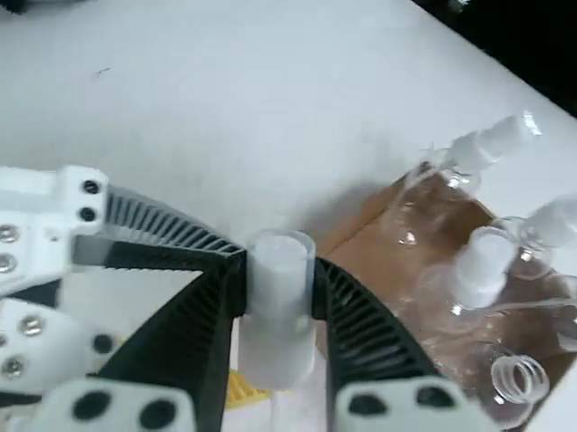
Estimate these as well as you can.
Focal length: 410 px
The range from the camera to the spot at pixel [64, 191] is 14.1 centimetres.
The spot at pixel [297, 419] sits 28.6 centimetres from the camera.
How much farther the spot at pixel [396, 270] is than the spot at pixel [278, 265] from the camera: 23.0 centimetres.
The estimated depth of the spot at pixel [254, 62] from the camera is 46.1 centimetres.
Measured in 3D, the distance from the spot at pixel [396, 270] to the spot at pixel [64, 191] is 27.3 centimetres.
From the lens, the spot at pixel [172, 119] is about 40.5 centimetres away.
The spot at pixel [71, 61] is at a depth of 42.5 centimetres.
